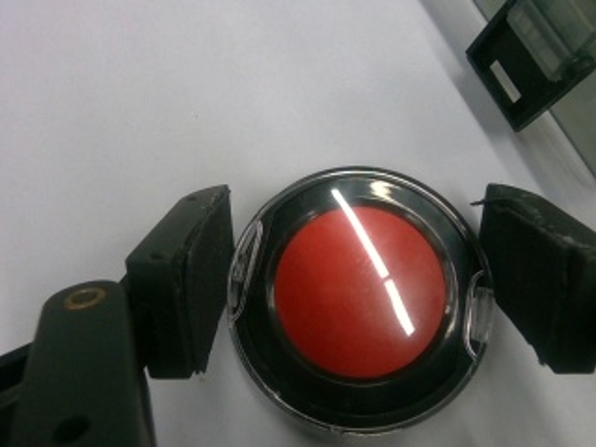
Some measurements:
- the spot at column 470, row 34 depth (from camera): 11.9cm
- the spot at column 6, row 360 ↔ the spot at column 317, row 423 distance: 5.4cm
- proximity winner the spot at column 133, row 289 vs the spot at column 265, row 67: the spot at column 133, row 289
